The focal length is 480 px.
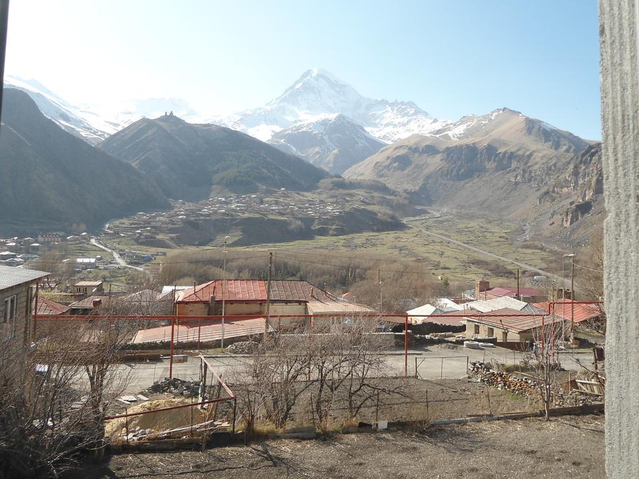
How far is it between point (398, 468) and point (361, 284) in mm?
37852

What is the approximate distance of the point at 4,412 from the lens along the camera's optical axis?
5.14 meters

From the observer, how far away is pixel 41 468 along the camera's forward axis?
17.8 ft

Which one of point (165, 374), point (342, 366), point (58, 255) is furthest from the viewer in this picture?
point (58, 255)

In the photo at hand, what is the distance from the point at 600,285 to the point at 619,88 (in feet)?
80.8

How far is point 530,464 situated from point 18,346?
717 cm

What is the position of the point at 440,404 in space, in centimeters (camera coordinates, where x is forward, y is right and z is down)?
(1179, 292, 397)

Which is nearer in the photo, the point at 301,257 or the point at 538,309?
the point at 538,309

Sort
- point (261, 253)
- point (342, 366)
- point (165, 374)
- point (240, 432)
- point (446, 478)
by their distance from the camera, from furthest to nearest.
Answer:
point (261, 253) > point (165, 374) > point (342, 366) > point (240, 432) > point (446, 478)

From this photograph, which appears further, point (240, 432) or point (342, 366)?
point (342, 366)

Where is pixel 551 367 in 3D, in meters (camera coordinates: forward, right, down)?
(11.37, 5.44, 3.00)

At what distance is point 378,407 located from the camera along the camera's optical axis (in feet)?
35.6

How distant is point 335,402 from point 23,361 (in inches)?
281

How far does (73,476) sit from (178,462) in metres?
1.38

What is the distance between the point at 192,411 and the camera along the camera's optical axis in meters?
8.05

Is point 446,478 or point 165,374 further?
point 165,374

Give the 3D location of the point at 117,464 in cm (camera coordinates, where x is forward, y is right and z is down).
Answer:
(707, -288, 320)

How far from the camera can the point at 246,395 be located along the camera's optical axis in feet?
29.8

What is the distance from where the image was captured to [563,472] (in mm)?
6833

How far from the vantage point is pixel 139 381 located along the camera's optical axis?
48.5 feet

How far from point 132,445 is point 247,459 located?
181 centimetres

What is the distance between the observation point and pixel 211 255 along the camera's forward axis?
56315 millimetres

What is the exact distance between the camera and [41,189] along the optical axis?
231 feet
